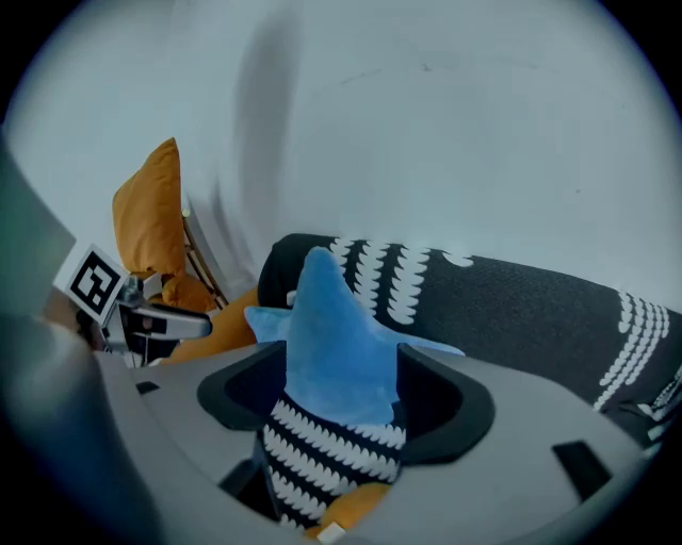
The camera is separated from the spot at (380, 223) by 10.4 inches.
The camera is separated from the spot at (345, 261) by 11.1 inches.
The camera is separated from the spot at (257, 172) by 13.8 inches.
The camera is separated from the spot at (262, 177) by 13.8 inches.
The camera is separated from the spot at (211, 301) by 19.3 inches.
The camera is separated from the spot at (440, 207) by 8.0 inches.
